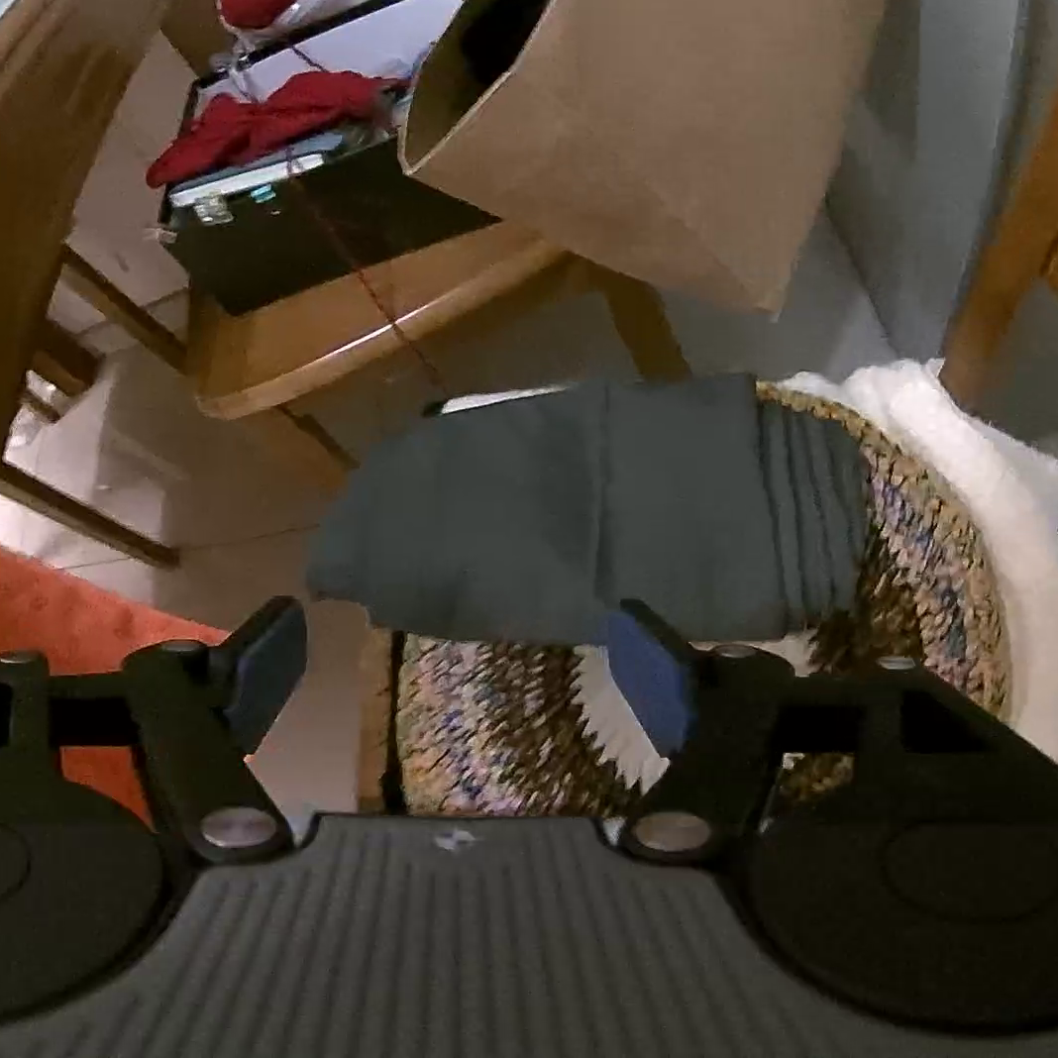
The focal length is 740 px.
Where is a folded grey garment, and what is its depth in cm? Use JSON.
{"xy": [577, 524], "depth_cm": 37.8}
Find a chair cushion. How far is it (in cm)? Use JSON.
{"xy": [933, 593], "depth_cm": 33.3}
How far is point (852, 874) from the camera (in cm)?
4.5
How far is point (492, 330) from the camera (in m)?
0.626
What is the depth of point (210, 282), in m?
0.604
